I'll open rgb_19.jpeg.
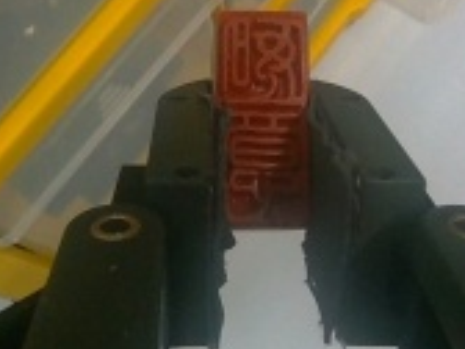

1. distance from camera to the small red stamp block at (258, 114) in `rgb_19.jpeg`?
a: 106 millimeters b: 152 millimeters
a
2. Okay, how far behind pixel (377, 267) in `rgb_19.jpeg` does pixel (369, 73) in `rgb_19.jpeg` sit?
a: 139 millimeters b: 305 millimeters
b
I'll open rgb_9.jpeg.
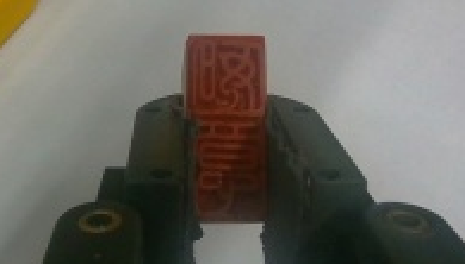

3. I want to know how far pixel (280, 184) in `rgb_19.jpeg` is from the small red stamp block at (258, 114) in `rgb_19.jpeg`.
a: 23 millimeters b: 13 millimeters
b
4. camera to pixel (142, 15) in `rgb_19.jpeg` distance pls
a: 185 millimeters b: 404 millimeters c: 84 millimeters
a
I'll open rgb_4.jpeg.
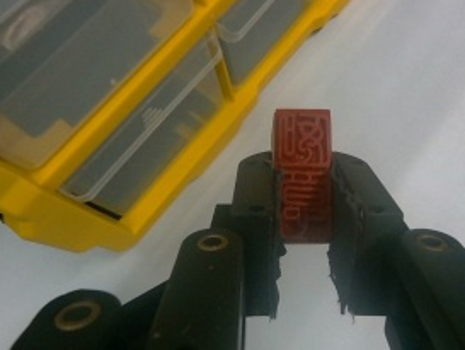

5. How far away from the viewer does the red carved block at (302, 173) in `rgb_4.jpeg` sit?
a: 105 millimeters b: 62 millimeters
a
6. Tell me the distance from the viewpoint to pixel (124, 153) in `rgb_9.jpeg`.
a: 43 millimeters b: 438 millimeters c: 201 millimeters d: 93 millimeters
c
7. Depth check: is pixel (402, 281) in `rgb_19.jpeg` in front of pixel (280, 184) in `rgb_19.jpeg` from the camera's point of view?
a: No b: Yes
b
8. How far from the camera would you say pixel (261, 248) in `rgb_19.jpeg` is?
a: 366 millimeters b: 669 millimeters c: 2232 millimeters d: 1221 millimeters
a
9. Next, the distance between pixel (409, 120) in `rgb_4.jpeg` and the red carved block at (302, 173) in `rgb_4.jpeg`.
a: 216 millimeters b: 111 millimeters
a
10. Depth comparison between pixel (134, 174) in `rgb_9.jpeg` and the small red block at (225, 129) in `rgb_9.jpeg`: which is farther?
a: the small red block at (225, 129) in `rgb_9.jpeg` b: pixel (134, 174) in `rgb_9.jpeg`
a
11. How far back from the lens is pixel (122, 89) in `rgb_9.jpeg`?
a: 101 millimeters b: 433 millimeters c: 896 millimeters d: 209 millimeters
d
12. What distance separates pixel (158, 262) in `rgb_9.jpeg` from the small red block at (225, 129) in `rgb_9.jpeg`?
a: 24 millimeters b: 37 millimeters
b
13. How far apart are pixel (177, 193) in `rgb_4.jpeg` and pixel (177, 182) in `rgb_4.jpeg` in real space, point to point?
13 millimeters.
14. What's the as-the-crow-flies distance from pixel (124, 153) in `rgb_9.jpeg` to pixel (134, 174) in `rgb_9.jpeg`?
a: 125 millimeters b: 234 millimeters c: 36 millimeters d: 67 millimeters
a
